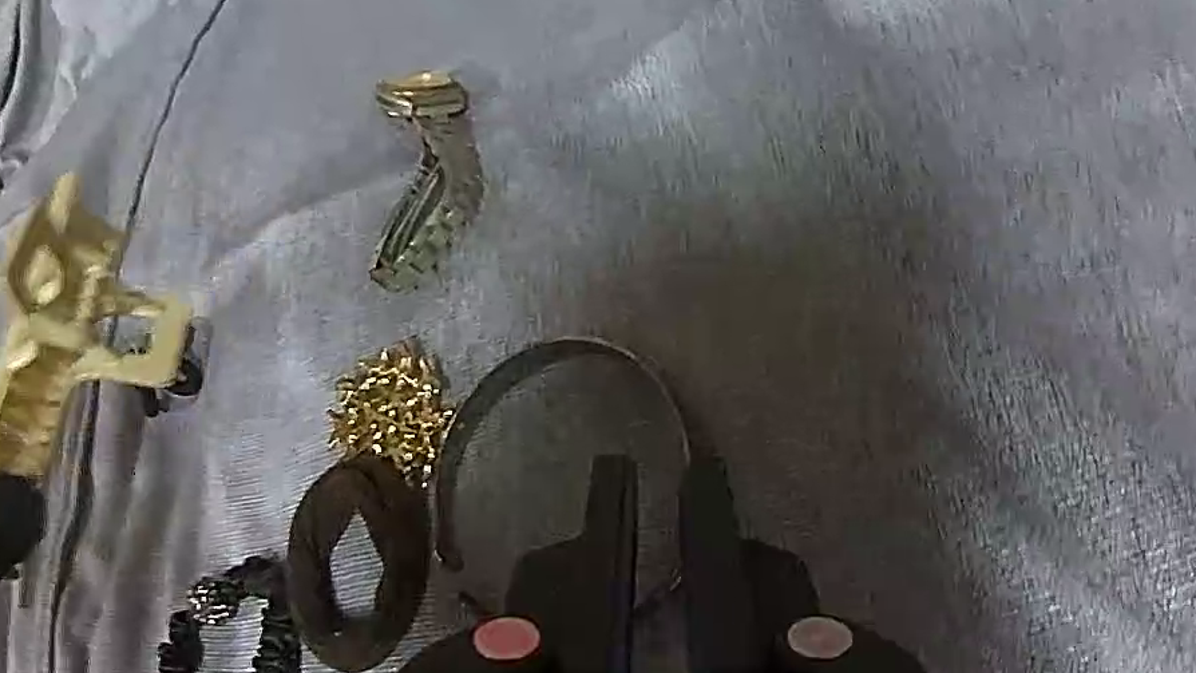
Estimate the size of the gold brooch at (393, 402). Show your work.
Physical size ≈ 2.8 cm
Opposite edges: (373, 453), (418, 341)
Apparent size = √((418 − 373)² + (453 − 341)²) = 121 px
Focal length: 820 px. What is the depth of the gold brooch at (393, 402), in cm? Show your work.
Depth = focal length × physical size ÷ apparent size = 820 × 2.8 ÷ 121 = 19.0 cm
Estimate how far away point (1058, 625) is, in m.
0.11
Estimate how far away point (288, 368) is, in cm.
22.0
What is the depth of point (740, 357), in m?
0.15
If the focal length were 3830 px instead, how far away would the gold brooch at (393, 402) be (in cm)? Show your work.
Depth = focal length × physical size ÷ apparent size = 3830 × 2.8 ÷ 121 = 88.6 cm
